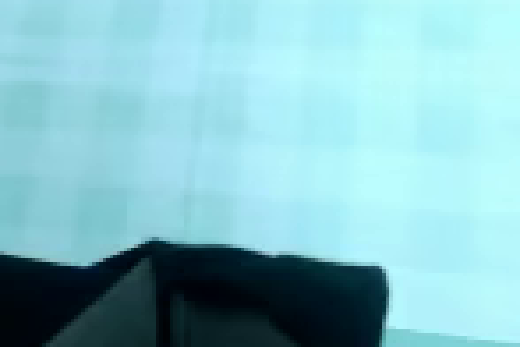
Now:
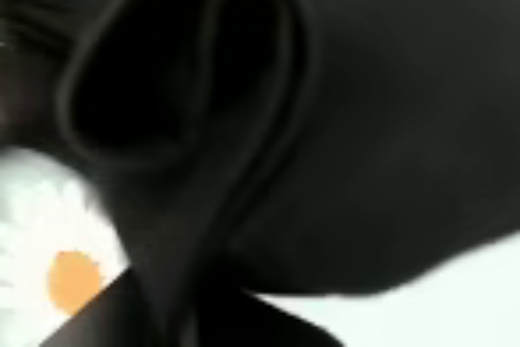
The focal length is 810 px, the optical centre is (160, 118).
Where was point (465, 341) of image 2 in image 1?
out of view
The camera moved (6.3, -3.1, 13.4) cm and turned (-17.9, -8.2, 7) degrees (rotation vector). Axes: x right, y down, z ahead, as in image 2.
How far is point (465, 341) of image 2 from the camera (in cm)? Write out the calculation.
Match in image 1: out of view, so can't triangulate
Estimated depth: about 40.1 cm
